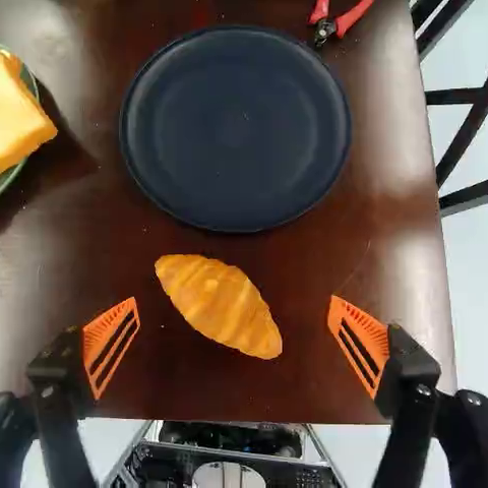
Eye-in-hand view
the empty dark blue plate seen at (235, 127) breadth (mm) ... 263
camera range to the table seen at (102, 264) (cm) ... 26.3
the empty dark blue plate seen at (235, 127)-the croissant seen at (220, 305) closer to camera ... croissant
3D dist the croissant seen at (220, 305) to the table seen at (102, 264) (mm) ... 145
